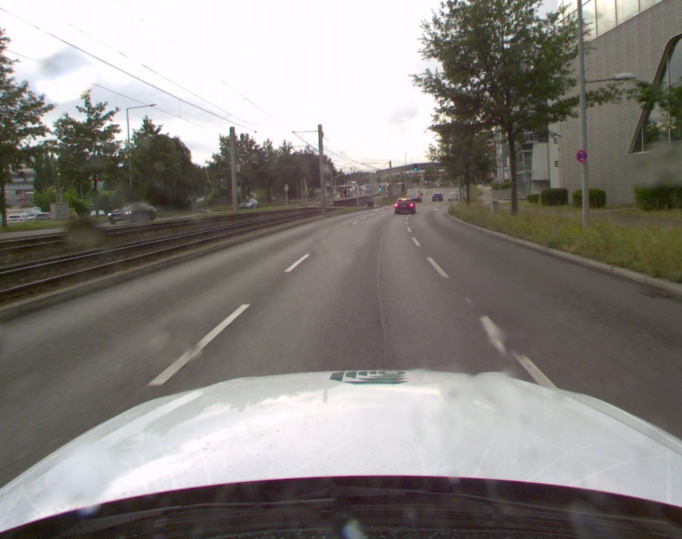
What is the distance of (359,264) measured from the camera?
10618 millimetres

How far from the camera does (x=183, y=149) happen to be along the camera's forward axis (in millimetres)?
59514

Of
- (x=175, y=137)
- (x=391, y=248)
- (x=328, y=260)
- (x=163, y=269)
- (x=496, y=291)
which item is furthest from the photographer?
(x=175, y=137)

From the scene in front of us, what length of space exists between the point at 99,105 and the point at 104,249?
3217 centimetres

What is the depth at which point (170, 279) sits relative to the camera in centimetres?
933

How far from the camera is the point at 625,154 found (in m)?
30.7

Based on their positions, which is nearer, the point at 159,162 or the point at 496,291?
the point at 496,291

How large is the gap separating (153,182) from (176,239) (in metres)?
37.7

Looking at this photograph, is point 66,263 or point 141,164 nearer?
point 66,263

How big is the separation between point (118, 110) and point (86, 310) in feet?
134

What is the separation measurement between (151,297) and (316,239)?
1010 cm

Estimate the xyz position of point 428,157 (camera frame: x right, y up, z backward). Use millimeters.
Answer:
(7224, 9026, -36320)

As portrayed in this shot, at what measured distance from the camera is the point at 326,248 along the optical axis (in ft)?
46.5

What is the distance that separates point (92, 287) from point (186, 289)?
5.17 ft

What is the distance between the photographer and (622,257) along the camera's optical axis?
8992 millimetres

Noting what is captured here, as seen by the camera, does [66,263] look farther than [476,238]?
No

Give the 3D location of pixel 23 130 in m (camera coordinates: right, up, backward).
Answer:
(-20.15, 8.82, -29.20)

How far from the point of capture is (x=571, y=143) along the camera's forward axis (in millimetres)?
37563

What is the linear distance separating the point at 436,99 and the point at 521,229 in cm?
870

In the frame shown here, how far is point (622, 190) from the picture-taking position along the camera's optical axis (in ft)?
103

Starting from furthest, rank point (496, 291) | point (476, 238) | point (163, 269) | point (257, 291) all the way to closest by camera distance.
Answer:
point (476, 238) > point (163, 269) > point (257, 291) > point (496, 291)

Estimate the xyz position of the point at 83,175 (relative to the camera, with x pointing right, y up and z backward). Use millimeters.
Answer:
(-22223, 8133, -40123)

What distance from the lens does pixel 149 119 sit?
1935 inches
